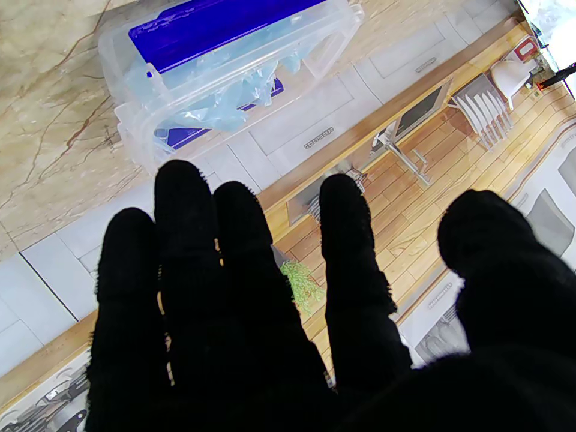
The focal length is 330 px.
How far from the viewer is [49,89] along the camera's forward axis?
0.216 m

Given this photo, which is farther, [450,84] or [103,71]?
[450,84]

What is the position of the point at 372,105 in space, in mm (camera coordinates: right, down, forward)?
(189, -247, 737)

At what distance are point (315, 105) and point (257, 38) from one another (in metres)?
0.473

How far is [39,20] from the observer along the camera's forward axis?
0.167m

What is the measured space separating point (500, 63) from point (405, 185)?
46.7 centimetres

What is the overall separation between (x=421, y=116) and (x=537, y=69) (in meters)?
0.407

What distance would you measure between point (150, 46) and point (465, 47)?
3.065ft

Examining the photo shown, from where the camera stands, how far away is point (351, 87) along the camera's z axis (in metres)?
0.725

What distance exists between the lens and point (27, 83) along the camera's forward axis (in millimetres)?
200

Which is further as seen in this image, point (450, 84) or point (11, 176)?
point (450, 84)

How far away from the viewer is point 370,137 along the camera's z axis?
0.714 meters

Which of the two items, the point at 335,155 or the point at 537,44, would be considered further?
the point at 537,44

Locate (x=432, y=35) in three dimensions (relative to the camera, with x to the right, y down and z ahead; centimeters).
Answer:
(36.6, -45.8, 83.2)

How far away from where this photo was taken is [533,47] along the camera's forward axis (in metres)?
0.882

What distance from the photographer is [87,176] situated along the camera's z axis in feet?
1.206

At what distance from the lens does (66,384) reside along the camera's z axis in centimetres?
45.7
